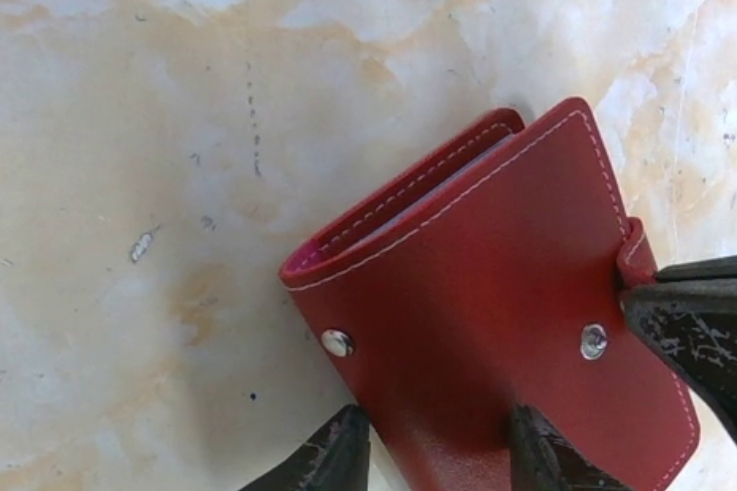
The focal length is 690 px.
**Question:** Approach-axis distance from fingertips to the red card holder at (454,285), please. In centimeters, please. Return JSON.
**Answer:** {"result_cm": 1.3}

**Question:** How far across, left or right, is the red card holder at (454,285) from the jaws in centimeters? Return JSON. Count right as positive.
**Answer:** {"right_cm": 0.4}

